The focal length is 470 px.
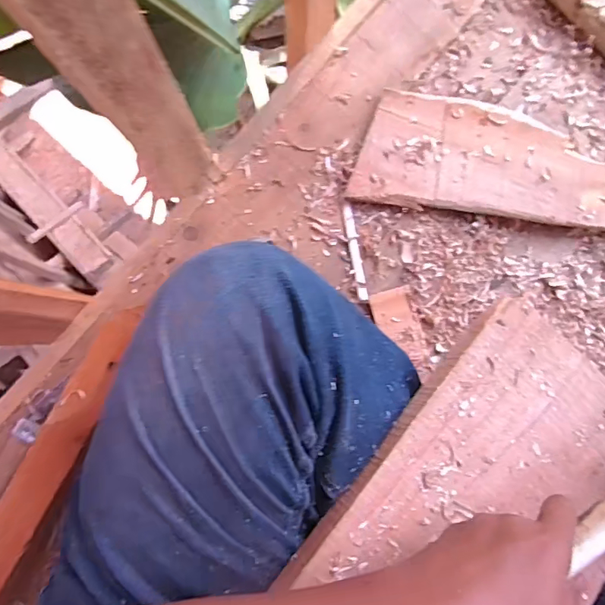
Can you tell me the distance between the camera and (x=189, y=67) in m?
1.165

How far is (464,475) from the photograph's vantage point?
1.081 feet

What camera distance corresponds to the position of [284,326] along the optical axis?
28.9 centimetres

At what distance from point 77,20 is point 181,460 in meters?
0.246

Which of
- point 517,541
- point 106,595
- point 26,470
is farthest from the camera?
point 26,470

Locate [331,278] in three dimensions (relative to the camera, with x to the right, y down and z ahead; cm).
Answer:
(3.4, -2.6, 51.9)

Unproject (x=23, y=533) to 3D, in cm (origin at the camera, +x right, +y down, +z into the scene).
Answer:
(-26.0, 22.0, 48.0)

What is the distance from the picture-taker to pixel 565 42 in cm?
52.1

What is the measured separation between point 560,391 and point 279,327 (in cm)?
23.6

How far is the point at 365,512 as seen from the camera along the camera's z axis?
31.3 cm

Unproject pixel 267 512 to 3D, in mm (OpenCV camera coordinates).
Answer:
(-21, 136, 308)

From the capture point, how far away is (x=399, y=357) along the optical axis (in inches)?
14.80

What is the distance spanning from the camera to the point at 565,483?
0.344 metres

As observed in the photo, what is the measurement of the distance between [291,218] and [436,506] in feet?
1.072

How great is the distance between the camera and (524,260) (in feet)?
1.699

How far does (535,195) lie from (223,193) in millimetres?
337

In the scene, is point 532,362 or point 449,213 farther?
point 449,213

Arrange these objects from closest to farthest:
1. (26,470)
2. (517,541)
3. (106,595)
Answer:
(517,541) → (106,595) → (26,470)

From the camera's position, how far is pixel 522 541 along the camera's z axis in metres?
0.244

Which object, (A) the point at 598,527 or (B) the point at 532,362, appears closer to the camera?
(A) the point at 598,527

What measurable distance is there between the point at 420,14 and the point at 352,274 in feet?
1.000

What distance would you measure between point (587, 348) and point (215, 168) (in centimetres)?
46.6

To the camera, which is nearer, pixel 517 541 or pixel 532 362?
pixel 517 541
